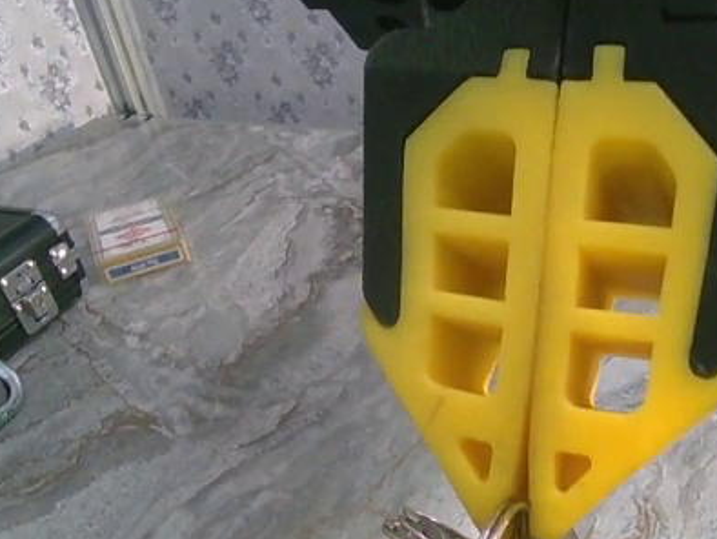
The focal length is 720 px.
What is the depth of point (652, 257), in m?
0.087
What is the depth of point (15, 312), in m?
0.422
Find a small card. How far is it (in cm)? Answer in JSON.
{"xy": [135, 239], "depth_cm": 50.7}
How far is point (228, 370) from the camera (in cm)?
41.4
